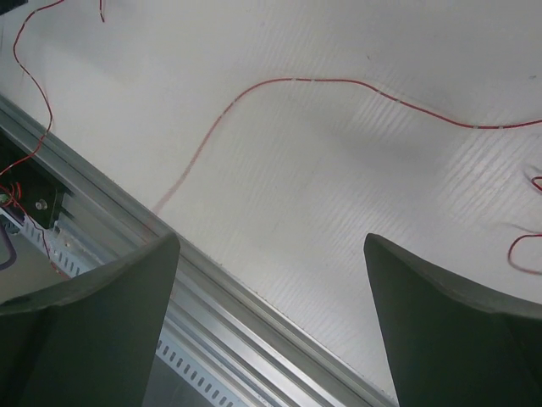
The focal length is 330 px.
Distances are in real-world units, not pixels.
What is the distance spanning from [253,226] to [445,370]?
234 mm

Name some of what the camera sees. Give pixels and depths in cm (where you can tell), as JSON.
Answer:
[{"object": "red strand", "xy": [339, 80]}, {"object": "aluminium rail", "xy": [212, 288], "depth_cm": 34.4}]

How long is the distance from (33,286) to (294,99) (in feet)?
1.52

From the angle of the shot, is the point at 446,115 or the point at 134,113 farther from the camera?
the point at 134,113

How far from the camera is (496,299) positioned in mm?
79

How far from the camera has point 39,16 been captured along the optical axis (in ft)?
1.12

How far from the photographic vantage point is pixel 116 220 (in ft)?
1.22

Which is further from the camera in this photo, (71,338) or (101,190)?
(101,190)

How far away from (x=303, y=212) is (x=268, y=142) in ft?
0.22

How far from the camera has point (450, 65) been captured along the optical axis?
22.2cm

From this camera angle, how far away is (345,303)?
29.3 centimetres

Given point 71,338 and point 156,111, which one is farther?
point 156,111

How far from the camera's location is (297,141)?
0.27m

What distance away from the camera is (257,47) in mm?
265

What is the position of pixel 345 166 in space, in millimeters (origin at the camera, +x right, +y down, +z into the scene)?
(54, -28, 263)

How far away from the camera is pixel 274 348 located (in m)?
0.33

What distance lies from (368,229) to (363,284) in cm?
5.0

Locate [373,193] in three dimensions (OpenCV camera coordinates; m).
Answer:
(0.076, -0.007, 0.261)
